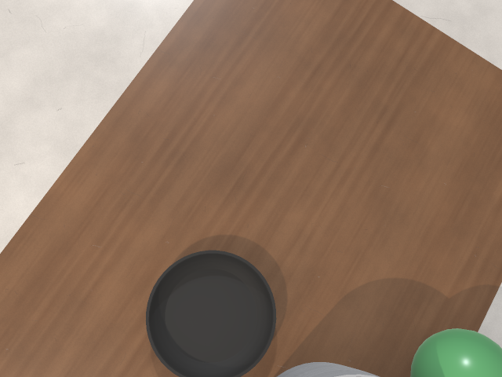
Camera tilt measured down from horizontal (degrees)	77 deg
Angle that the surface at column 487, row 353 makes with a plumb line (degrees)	53 deg
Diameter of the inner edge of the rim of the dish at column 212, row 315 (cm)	8.1cm
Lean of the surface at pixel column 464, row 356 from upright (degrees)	51 deg
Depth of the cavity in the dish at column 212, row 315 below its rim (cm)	1.4cm
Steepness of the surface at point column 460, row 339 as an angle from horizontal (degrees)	61 deg
